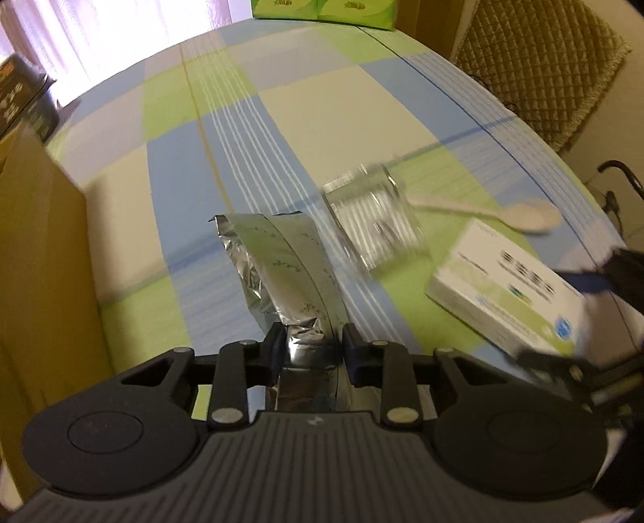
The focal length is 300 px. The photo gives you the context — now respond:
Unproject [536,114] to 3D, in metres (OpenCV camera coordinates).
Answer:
(0.568, -0.363, 0.547)

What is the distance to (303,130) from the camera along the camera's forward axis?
27.9 cm

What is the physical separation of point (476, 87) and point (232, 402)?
43.6cm

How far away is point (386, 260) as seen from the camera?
0.720 feet

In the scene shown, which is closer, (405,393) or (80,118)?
(405,393)

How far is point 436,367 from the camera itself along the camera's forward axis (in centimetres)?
8.7

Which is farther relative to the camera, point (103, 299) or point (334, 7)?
point (334, 7)

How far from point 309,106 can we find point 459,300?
244 mm

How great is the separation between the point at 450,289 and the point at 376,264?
6.0 centimetres

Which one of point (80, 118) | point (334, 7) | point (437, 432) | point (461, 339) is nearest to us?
point (437, 432)

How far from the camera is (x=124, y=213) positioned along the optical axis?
0.815 feet

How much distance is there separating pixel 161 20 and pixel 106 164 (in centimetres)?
104.7

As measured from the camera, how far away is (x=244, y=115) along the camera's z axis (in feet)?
0.962

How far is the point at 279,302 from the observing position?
5.06 inches

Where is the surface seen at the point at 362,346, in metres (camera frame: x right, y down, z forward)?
(0.017, 0.033, 0.105)

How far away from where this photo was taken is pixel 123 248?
0.233 metres

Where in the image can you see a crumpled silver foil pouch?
[277,266]

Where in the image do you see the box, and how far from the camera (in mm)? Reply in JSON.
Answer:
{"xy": [507, 290], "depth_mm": 177}

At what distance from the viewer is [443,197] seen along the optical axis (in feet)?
0.790
